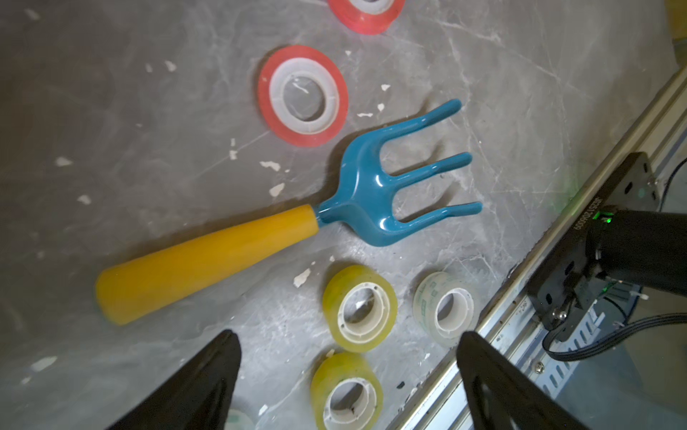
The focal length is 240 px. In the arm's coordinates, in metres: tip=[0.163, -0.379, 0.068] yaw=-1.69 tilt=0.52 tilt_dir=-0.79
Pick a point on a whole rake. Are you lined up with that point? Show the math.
Whole rake: at (371, 186)
Going straight down, the gripper lands at: (311, 284)
Gap right in the picture ~ 0.037 m
Gap up in the picture ~ 0.059 m
Picture right, in the arm's axes = (cos(yaw), sin(yaw)) = (cos(-1.69), sin(-1.69)) = (-0.119, -0.993)
Picture up, in the arm's axes = (-sin(yaw), cos(yaw)) = (0.993, -0.119)
Move = gap right * picture right + gap up * picture up = 0.037 * (-0.119, -0.993) + 0.059 * (0.993, -0.119) = (0.054, -0.044) m
New position = tip + move = (0.163, -0.379) + (0.054, -0.044) = (0.217, -0.423) m
Length of the move = sqrt(0.054**2 + (-0.044)**2) = 0.070 m
Lined up (within 0.02 m)? 0.070 >= 0.02, so no
